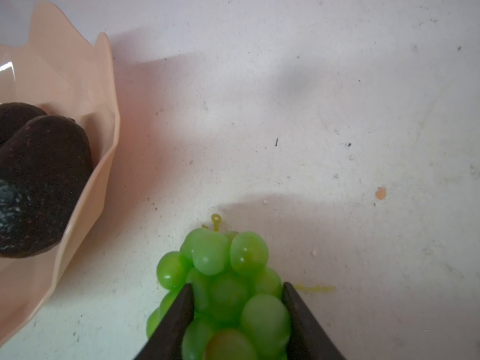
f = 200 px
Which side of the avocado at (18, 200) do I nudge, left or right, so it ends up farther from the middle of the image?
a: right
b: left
a
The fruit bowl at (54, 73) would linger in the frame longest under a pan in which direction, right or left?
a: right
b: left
b
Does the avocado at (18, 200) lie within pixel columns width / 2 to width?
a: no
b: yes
a
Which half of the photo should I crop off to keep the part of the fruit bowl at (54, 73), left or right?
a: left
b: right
b
